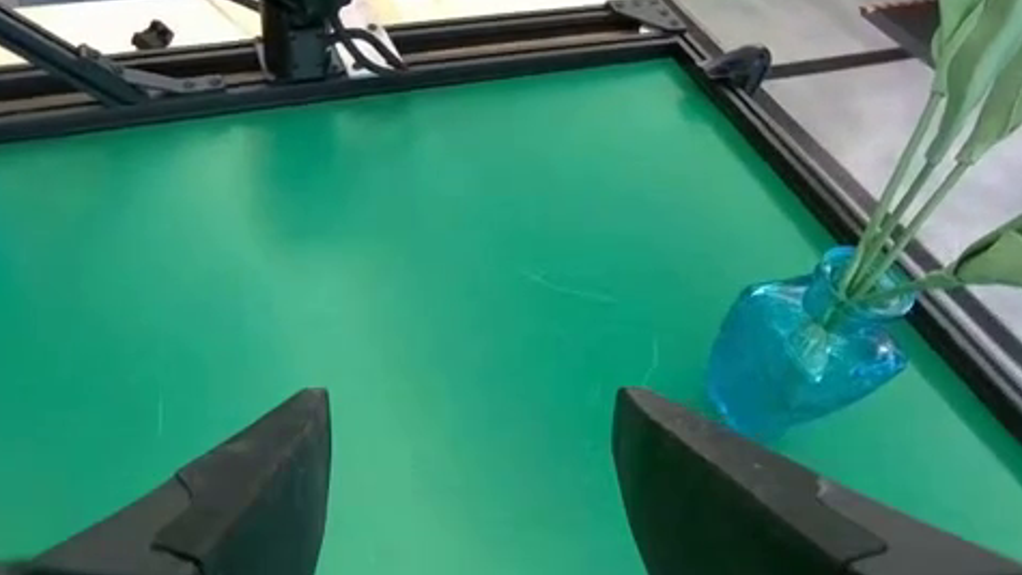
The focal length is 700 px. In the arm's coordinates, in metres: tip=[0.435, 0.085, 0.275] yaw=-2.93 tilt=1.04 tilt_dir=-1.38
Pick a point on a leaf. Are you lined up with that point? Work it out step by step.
Leaf: at (1010, 263)
Spot straight below the gripper: below the image
Offset right in the image: about 0.191 m
Offset up in the image: about 0.101 m
Image right, in the arm's axes = (cos(yaw), sin(yaw)) = (cos(-2.93), sin(-2.93)) = (-0.978, -0.210)
Image up, in the arm's axes = (-sin(yaw), cos(yaw)) = (0.210, -0.978)
Move = offset right * image right + offset up * image up = 0.191 * (-0.978, -0.210) + 0.101 * (0.210, -0.978) = (-0.166, -0.139) m
Goal = tip + move = (0.435, 0.085) + (-0.166, -0.139) = (0.269, -0.054) m
Length of the move = sqrt((-0.166)^2 + (-0.139)^2) = 0.217 m
Lined up (within 0.02 m)? 0.217 >= 0.02, so no
